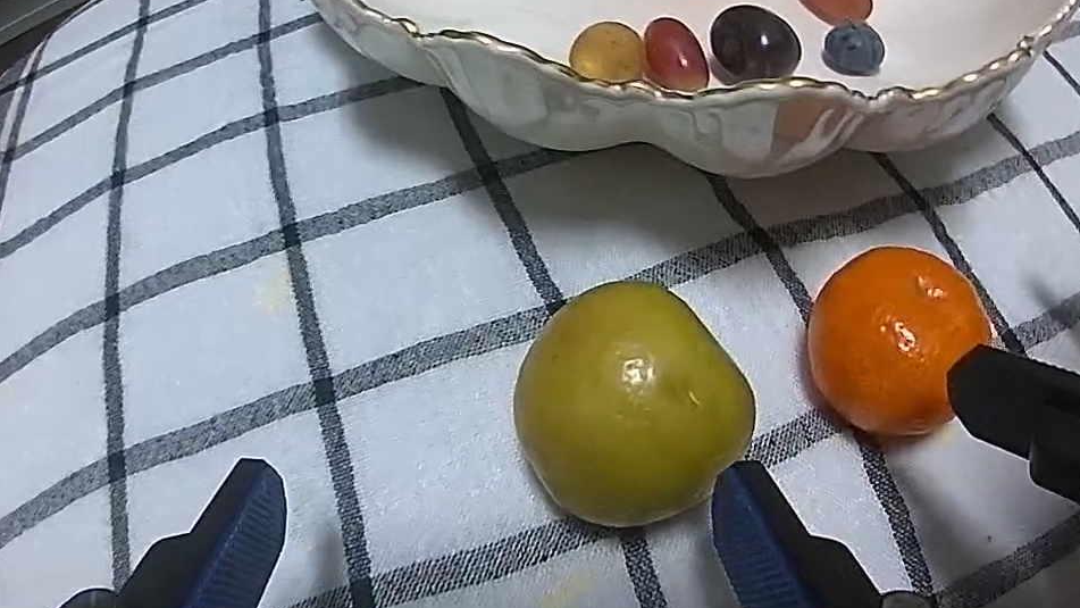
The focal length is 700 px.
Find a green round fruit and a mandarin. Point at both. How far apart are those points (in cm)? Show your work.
Green round fruit: pixel (629, 405), depth ≈ 11.9 cm
Mandarin: pixel (894, 317), depth ≈ 13.1 cm
Difference in the image plane ≈ 6.3 cm
Depth difference = 13.1 - 11.9 = 1.2 cm
Straight-line distance = sqrt(difference in the image plane^2 + depth difference^2) = sqrt(6.3^2 + 1.2^2) = 6.4 cm
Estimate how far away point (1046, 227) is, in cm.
17.4
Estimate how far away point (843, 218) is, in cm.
18.5
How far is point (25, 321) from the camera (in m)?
0.188
